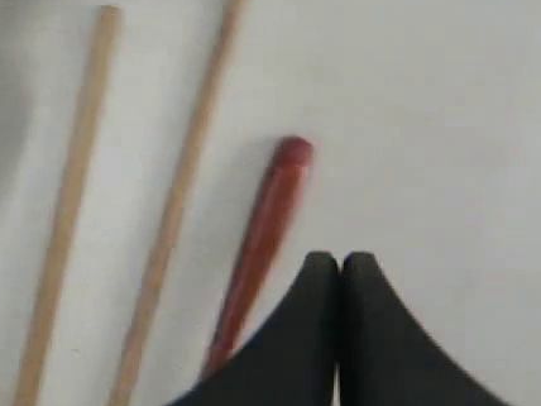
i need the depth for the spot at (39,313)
9.1 inches
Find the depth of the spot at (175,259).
9.1 inches
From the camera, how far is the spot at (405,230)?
9.2 inches
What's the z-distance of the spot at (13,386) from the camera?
9.2 inches
